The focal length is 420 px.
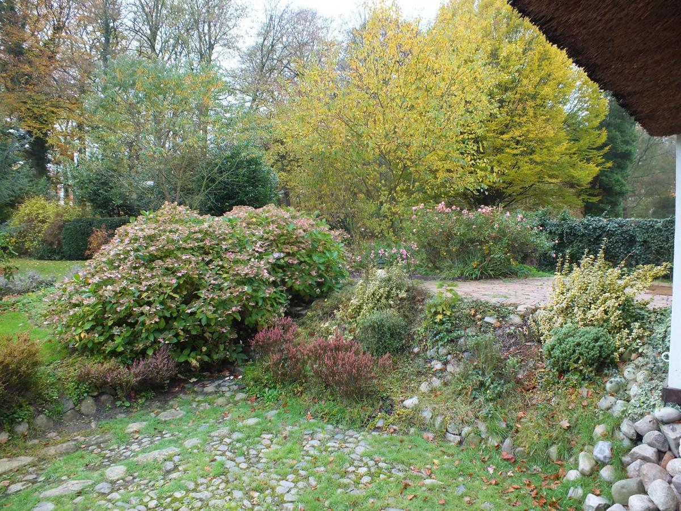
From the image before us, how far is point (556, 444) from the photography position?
2.98m

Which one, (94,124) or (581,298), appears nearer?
(581,298)

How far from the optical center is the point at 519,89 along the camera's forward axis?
1348cm

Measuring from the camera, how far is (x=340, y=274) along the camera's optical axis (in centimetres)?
642

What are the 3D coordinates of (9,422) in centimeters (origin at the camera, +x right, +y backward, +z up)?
(-276, -348, -139)

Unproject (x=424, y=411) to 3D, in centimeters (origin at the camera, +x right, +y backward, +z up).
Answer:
(74, -367, -138)

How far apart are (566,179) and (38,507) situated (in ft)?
53.5

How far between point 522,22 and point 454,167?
874 cm

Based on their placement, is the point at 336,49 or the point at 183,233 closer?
the point at 183,233

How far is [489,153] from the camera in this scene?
1406 centimetres

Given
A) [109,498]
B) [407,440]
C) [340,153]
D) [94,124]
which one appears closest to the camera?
[109,498]

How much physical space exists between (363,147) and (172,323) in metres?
5.30

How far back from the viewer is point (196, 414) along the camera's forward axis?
13.1 feet

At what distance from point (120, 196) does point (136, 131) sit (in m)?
3.02

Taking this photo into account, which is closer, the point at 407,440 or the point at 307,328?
the point at 407,440

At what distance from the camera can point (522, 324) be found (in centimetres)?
427

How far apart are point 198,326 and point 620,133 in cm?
2117

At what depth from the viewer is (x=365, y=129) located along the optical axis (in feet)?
26.2

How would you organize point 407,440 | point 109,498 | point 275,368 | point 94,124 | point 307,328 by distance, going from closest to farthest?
1. point 109,498
2. point 407,440
3. point 275,368
4. point 307,328
5. point 94,124

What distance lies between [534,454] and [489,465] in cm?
33

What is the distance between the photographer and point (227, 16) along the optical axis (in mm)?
17641

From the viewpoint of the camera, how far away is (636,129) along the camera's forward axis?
822 inches

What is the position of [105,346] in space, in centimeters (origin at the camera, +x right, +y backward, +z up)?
(-244, -435, -95)
